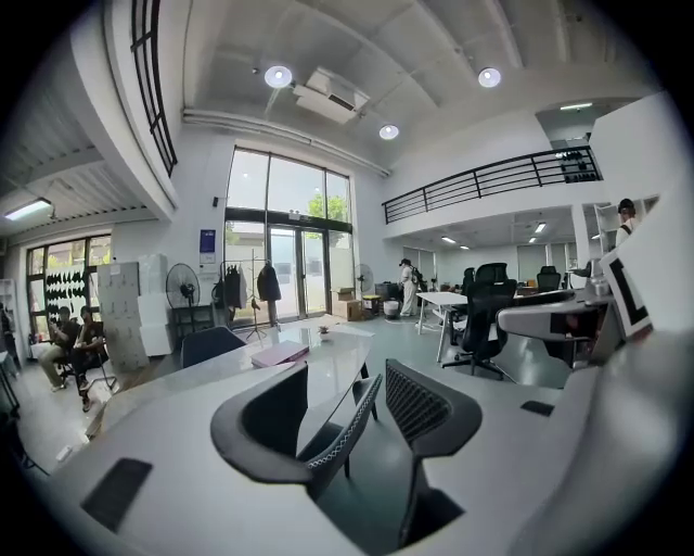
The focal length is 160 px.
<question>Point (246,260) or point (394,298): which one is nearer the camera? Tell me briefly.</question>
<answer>Closer: point (246,260)</answer>
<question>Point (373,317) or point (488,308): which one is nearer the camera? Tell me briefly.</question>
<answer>Closer: point (488,308)</answer>
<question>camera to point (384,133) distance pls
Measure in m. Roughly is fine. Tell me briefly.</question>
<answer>About 3.6 m.</answer>
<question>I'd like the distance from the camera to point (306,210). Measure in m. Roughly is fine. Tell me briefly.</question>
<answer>Close to 4.3 m.</answer>
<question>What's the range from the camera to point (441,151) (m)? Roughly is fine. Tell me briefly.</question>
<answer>3.7 m.</answer>
